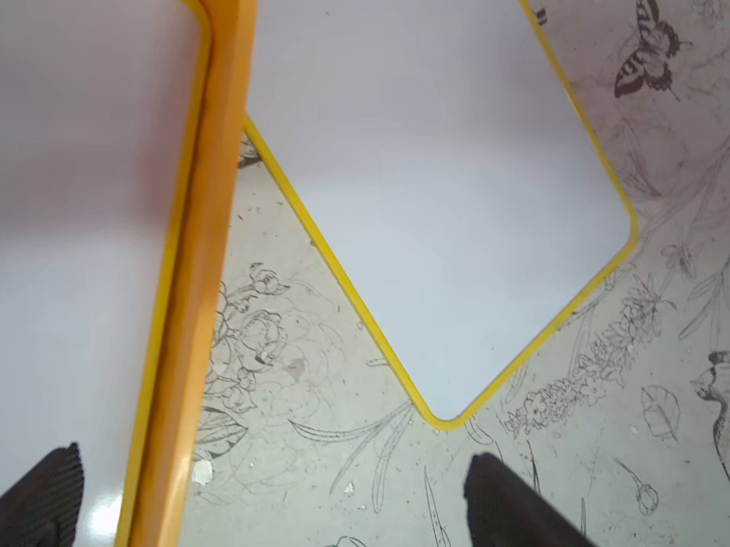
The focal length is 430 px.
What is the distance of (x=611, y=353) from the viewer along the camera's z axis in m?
0.361

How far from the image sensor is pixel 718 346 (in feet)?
1.350

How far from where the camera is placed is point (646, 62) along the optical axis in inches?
14.46

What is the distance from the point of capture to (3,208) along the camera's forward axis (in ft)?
0.580

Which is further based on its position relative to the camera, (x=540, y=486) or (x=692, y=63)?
(x=692, y=63)

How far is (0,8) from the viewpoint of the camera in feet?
0.556

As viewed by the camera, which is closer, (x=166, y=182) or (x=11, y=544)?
(x=11, y=544)

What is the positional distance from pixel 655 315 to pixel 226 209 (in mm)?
344

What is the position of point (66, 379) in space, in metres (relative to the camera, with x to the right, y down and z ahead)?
(-0.147, 0.050, 0.196)

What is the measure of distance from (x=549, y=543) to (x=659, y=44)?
406mm

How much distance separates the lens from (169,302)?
21.4cm

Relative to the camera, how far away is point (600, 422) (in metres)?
0.359

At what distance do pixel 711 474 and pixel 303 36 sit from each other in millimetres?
433

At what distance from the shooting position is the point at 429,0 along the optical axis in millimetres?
279

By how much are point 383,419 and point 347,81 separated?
0.630ft

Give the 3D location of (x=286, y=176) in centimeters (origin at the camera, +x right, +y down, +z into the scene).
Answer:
(-4.6, -5.2, 24.3)

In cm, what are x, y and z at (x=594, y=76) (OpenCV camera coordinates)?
(16.1, -13.5, 34.4)

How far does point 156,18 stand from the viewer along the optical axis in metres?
0.203

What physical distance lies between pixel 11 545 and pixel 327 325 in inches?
7.79

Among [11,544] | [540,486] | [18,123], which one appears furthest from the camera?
[540,486]

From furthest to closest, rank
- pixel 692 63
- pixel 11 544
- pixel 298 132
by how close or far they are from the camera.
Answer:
pixel 692 63, pixel 298 132, pixel 11 544

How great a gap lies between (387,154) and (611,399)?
9.30 inches
